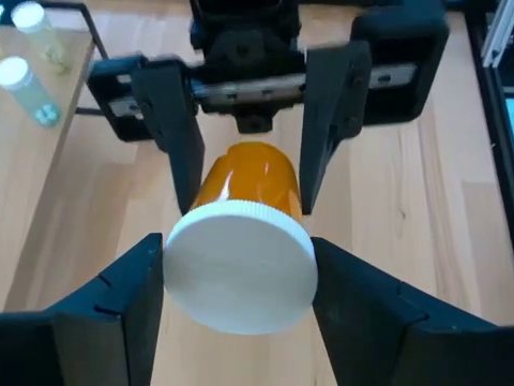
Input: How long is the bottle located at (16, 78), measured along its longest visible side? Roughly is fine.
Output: Approx. 0.06 m
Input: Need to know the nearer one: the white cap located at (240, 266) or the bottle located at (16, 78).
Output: The white cap
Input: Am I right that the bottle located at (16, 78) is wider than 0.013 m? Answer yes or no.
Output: Yes
